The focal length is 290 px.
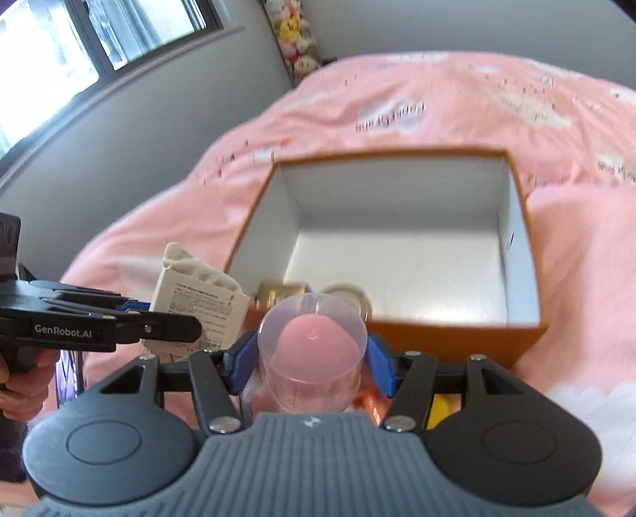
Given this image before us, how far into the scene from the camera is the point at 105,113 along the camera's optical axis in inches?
39.47

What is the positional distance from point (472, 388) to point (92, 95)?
1.612 meters

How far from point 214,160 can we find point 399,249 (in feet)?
1.746

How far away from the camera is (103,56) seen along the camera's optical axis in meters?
0.898

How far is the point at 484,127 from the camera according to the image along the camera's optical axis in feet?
1.501

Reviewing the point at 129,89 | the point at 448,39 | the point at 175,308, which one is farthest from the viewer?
the point at 448,39

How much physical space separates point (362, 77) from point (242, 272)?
74.3cm

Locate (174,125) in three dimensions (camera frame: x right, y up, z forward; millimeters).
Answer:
(-753, 761, 1353)

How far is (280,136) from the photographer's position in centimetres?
63.8

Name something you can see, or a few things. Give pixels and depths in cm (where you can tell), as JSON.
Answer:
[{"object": "open orange box", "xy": [528, 254], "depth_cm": 22.2}, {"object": "window", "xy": [59, 47]}, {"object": "pink patterned bedspread", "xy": [576, 247]}, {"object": "gold box", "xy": [280, 294]}]

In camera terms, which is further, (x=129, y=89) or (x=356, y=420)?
(x=129, y=89)

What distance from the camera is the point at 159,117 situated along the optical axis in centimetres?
126.2

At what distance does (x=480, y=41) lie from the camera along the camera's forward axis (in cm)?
126.2

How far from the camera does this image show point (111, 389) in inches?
2.57

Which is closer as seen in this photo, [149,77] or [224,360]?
[224,360]

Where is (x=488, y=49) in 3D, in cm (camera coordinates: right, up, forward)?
(111.6, 139.2, 127.2)

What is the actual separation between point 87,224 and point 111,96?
62.4 cm

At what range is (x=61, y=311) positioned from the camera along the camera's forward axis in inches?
4.35
